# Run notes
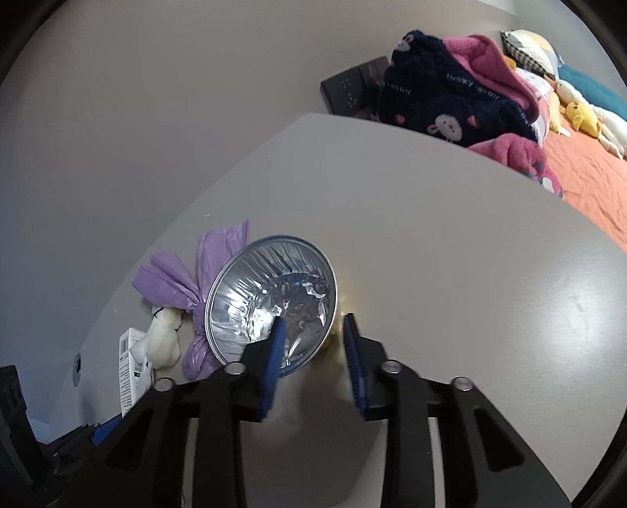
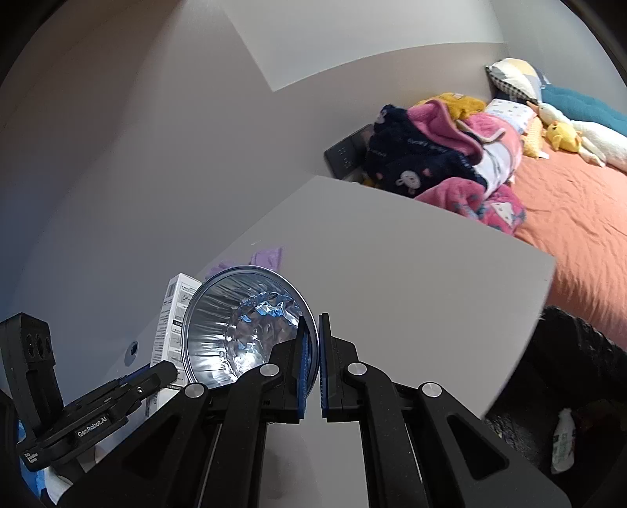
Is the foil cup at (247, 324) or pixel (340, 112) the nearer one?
the foil cup at (247, 324)
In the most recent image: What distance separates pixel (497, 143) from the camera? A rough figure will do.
0.48 meters
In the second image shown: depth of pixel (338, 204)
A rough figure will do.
0.41 meters
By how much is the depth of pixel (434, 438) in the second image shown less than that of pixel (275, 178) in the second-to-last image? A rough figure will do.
0.20 meters
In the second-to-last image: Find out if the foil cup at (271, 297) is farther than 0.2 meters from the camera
no
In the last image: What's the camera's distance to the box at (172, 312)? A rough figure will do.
0.18 meters
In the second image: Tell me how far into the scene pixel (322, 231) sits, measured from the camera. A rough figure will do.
0.38 meters
